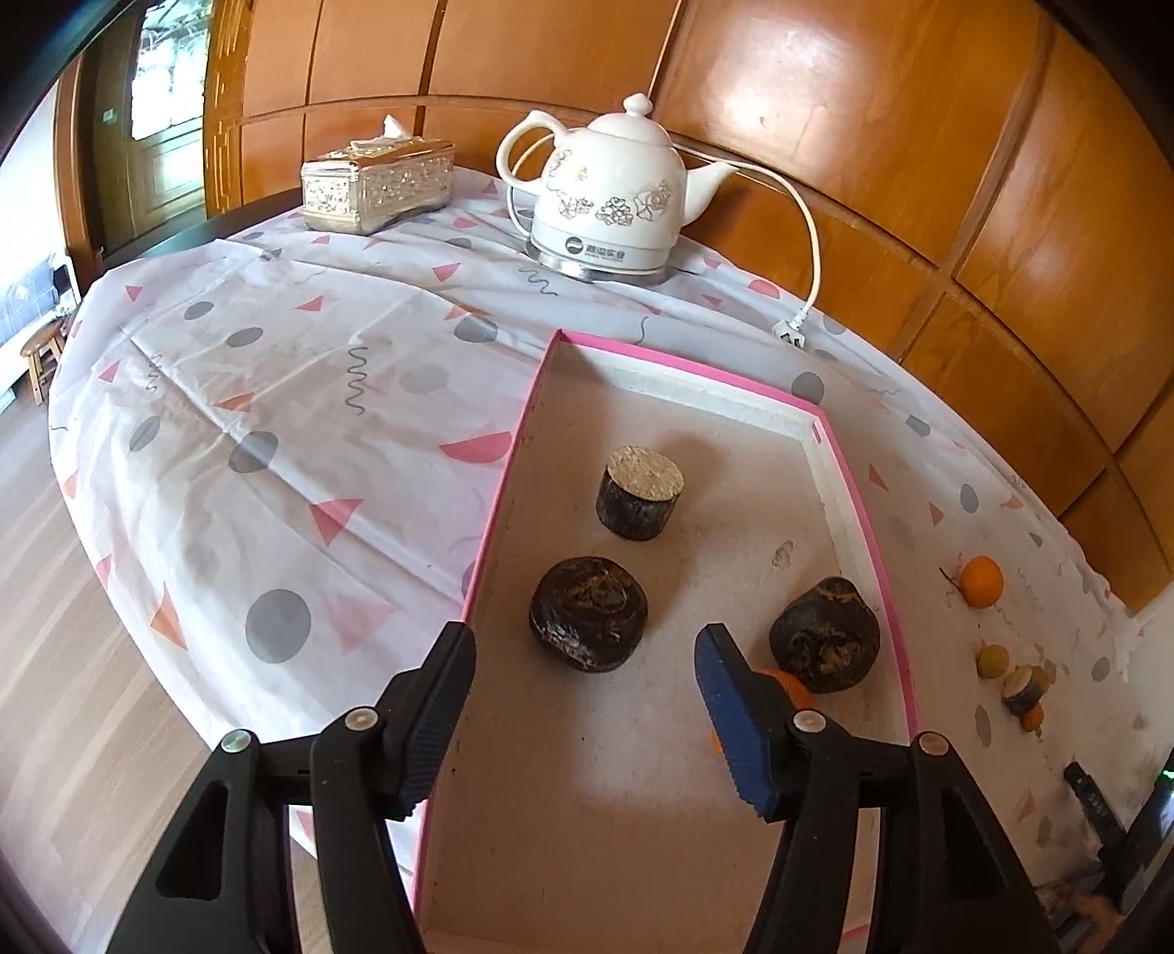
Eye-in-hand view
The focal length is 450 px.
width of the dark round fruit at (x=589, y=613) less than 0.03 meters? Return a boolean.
false
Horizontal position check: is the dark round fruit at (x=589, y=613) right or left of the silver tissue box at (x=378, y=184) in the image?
right
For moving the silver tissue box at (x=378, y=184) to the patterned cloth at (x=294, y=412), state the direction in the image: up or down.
down
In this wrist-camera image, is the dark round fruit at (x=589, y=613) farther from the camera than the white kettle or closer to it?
closer
